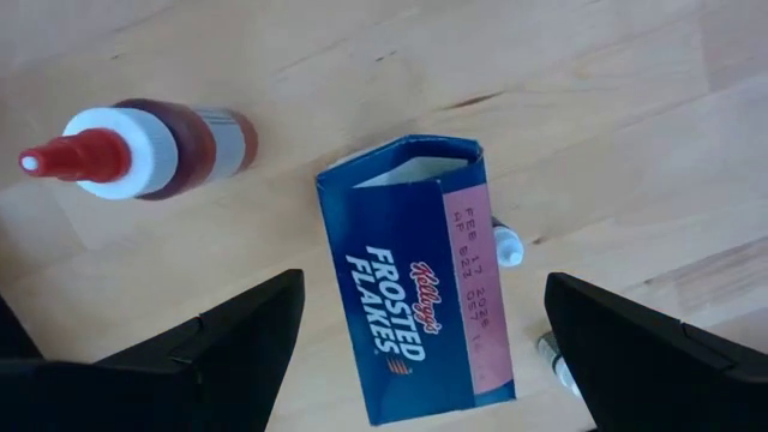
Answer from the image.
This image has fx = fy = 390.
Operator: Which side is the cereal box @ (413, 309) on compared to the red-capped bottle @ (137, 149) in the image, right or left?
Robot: right
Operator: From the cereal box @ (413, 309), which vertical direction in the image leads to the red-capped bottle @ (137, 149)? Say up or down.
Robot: up
